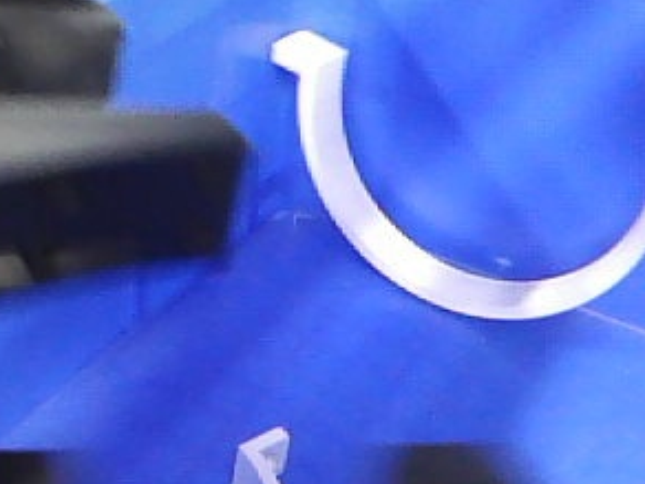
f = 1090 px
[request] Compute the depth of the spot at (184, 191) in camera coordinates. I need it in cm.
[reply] 20.1 centimeters
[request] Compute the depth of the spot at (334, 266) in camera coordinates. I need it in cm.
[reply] 52.2 centimeters
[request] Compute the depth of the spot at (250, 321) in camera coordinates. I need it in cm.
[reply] 48.5 centimeters
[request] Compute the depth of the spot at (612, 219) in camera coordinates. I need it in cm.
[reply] 48.4 centimeters
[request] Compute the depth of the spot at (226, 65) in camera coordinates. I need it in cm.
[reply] 46.3 centimeters
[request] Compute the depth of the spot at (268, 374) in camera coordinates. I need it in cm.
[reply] 45.8 centimeters
